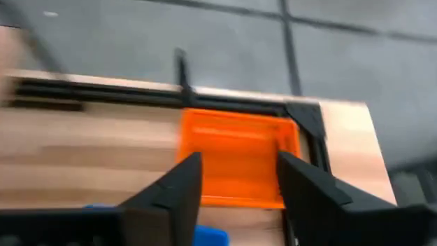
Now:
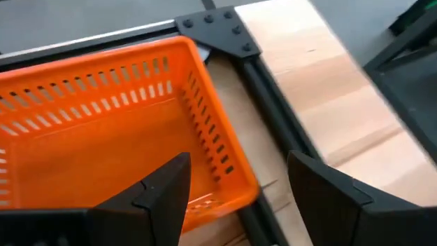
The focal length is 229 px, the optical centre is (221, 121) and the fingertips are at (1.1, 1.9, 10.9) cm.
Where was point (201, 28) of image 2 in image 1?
[298, 112]
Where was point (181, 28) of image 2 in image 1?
[288, 109]
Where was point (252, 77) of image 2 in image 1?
[316, 149]
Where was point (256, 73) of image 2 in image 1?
[319, 147]
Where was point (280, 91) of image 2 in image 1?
[329, 163]
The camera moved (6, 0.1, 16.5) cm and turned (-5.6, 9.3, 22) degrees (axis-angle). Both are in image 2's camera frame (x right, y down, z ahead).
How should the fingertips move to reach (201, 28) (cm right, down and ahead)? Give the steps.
Same point in image 1: (298, 112)
Lens distortion: small
With the camera's turn undone = (298, 112) rotated by (5.6, -9.3, -22) degrees = (247, 70)
Parallax in x = 247 - 201 = 46 px
Pixels from centre = 247 - 221 = 26 px
Depth = (focal length * move right - pixels from centre * move ahead) / parallax = (229 * 6 - 26 * 16.5) / 46 = (1374 - 429) / 46 = 945 / 46 = 20.5 cm
Right of the camera = (x - centre x) * depth / focal length = (201 - 221) * 20.5 / 229 = -1.8 cm
Down from the camera = (y - centre y) * depth / focal length = (28 - 121) * 20.5 / 229 = -8.3 cm
Offset = (right, down, depth) - fingertips = (-1.8, -8.3, 20.5) - (1.1, 1.9, 10.9) = (-2.9, -10.2, 9.6) cm
Is that point where the fingertips would close? no
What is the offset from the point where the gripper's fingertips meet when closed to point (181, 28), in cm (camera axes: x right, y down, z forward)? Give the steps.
Same point in image 1: (288, 109)
Lens distortion: small
With the camera's turn undone = (288, 109) rotated by (5.6, -9.3, -22) degrees = (237, 71)
Parallax in x = 237 - 181 = 56 px
Pixels from centre = 237 - 221 = 16 px
Depth = (focal length * move right - pixels from centre * move ahead) / parallax = (229 * 6 - 16 * 16.5) / 56 = (1374 - 264) / 56 = 1110 / 56 = 19.8 cm
Right of the camera = (x - centre x) * depth / focal length = (181 - 221) * 19.8 / 229 = -3.5 cm
Down from the camera = (y - centre y) * depth / focal length = (28 - 121) * 19.8 / 229 = -8.0 cm
Offset = (right, down, depth) - fingertips = (-3.5, -8.0, 19.8) - (1.1, 1.9, 10.9) = (-4.6, -9.9, 8.9) cm
Is that point where the fingertips would close? no
